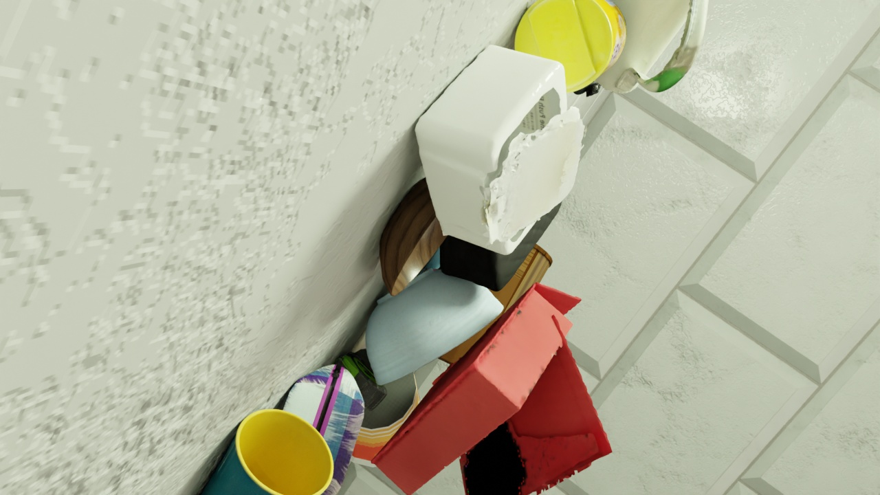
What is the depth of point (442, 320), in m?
0.61
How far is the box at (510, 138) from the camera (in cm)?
39.9
